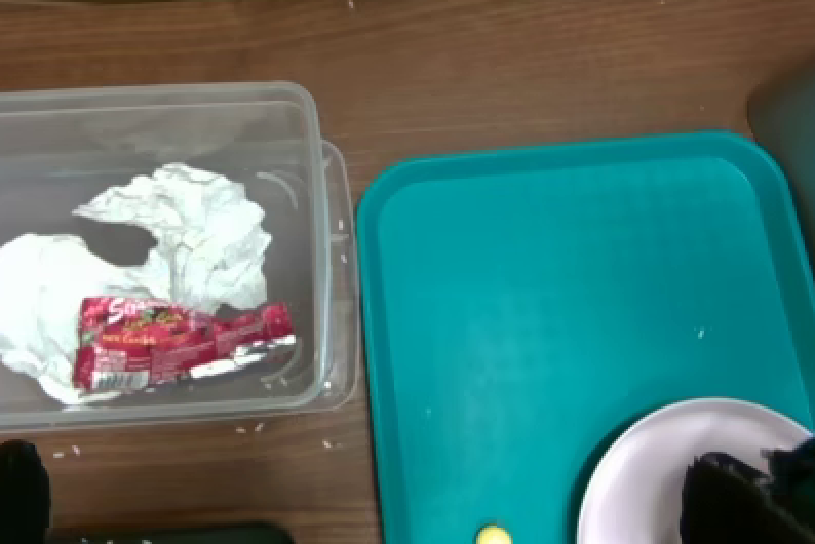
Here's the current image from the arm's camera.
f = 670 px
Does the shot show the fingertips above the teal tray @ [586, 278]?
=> No.
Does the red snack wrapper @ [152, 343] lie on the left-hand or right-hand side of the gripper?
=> Left, I think.
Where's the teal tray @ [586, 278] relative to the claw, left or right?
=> Should be right.
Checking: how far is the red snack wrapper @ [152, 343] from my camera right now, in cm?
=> 41.5cm from the camera.
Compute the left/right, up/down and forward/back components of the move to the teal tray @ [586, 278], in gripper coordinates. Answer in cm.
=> Move the gripper 15.0cm right, 15.4cm down and 33.3cm forward.
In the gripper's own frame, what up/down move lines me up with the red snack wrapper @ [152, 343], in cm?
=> Move the gripper 16.8cm down.
